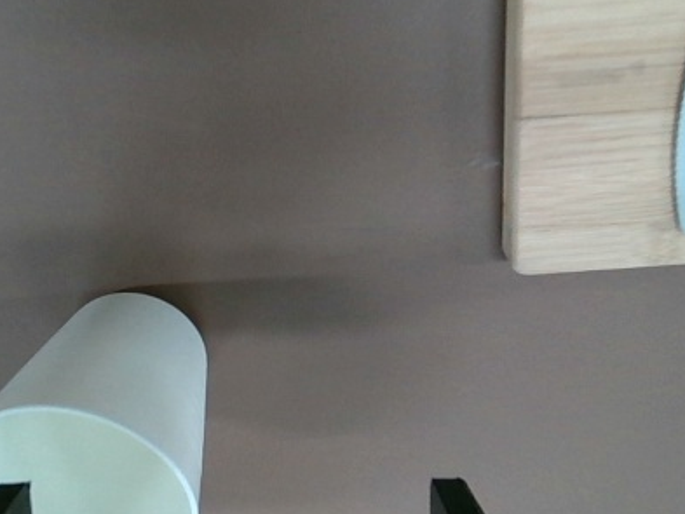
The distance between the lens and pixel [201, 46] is 21.0 centimeters.
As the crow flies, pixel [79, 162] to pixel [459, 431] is 18.1 centimeters.
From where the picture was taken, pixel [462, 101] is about 22.1 centimeters away.
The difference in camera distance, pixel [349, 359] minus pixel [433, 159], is 3.5 centimeters.
